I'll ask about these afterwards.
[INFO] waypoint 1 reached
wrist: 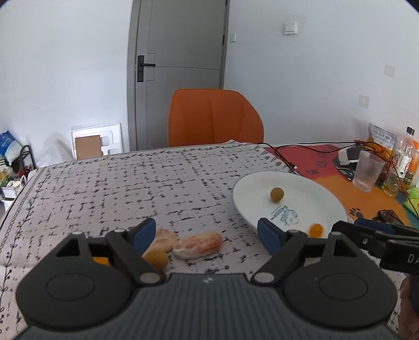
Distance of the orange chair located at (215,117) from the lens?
Roughly 0.870 m from the viewpoint.
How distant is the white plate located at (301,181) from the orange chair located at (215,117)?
Best guess: 0.592 m.
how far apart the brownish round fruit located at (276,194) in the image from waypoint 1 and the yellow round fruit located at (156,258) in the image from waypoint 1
I get 0.234 m.
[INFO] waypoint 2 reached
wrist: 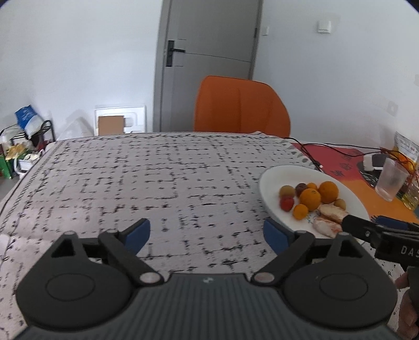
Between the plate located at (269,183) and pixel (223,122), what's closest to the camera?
I'd say the plate located at (269,183).
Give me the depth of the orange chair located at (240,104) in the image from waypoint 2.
0.827 m.
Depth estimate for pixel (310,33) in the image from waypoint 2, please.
Approximately 0.864 m.
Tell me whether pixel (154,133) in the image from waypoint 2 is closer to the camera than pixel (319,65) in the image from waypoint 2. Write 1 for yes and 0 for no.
1
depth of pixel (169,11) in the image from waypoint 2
1.150 m from the camera.
